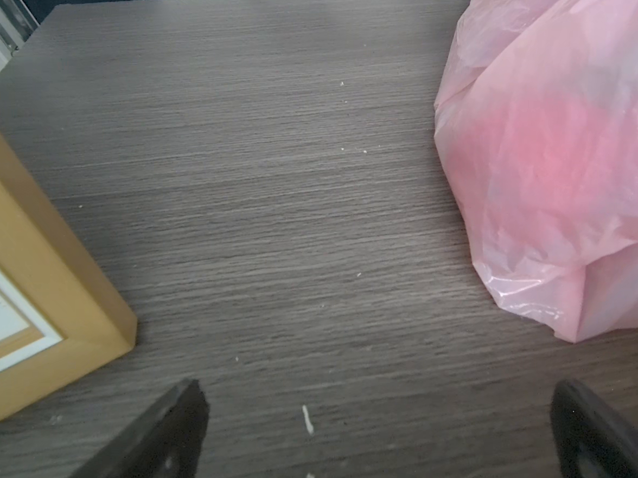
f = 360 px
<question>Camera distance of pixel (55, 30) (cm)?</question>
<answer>Maybe 36.4 centimetres.</answer>
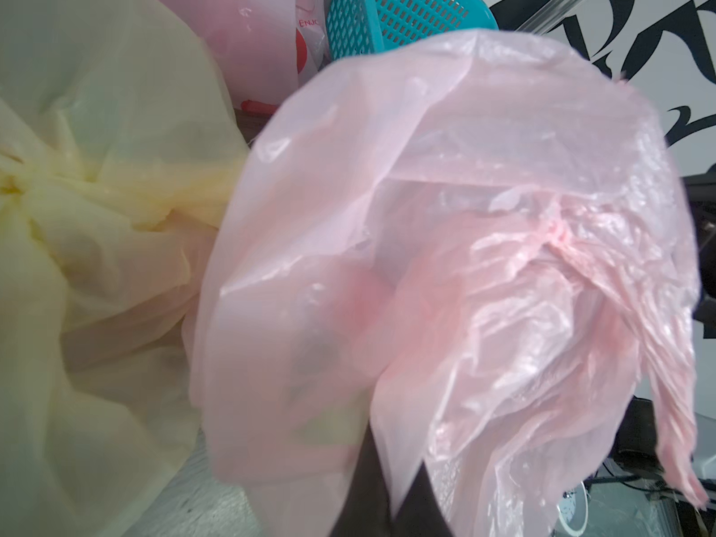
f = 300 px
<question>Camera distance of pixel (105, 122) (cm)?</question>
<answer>Maybe 11.6 centimetres.</answer>
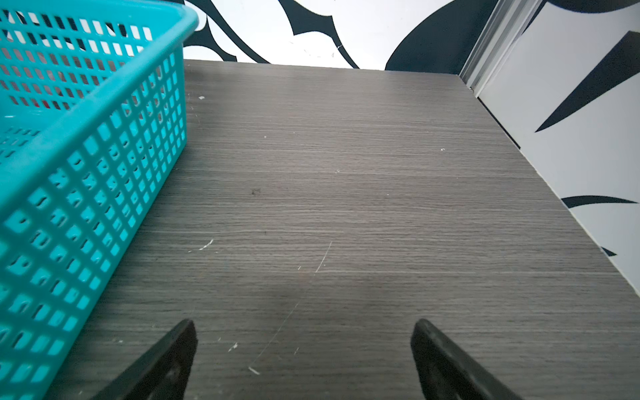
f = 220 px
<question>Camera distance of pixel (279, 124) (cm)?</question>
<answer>Maybe 27.4 centimetres.</answer>
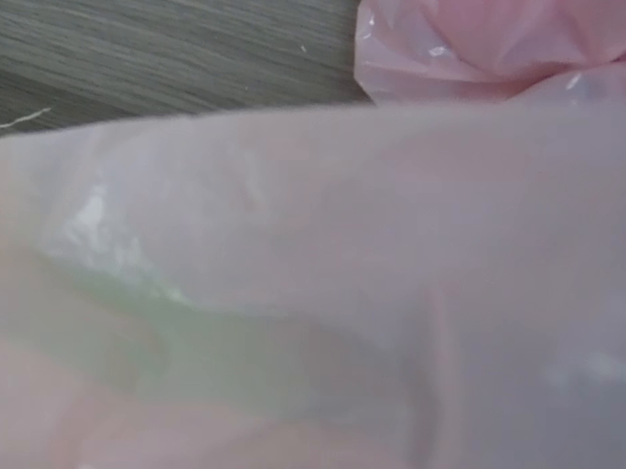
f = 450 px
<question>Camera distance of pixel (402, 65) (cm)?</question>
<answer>Maybe 16.8 centimetres.</answer>
